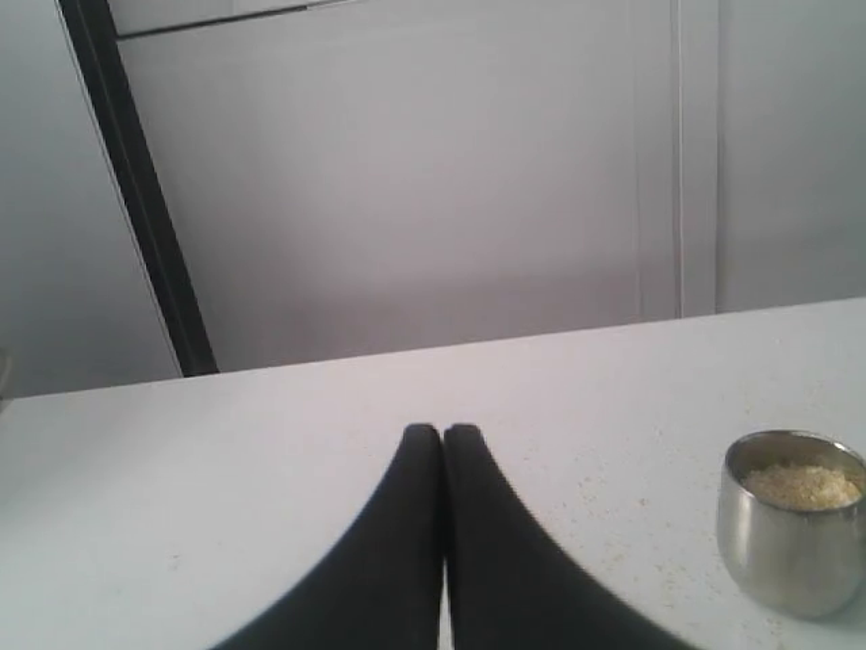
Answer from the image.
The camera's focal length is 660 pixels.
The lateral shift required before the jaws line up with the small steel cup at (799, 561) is 7 inches to the right.
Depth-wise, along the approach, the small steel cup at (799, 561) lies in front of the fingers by 6 inches.
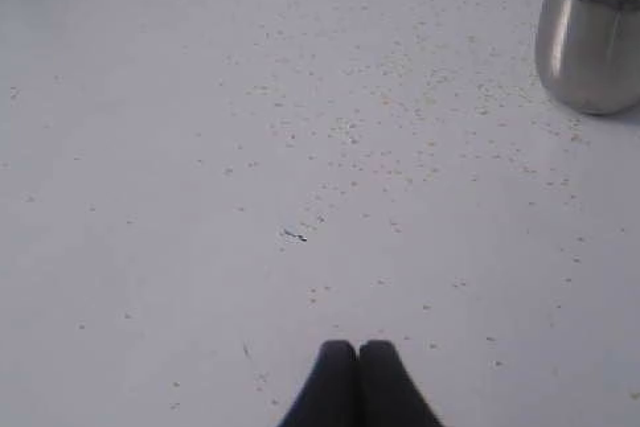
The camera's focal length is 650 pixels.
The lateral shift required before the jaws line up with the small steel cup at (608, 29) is 5 inches to the right.
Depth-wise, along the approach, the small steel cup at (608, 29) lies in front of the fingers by 9 inches.
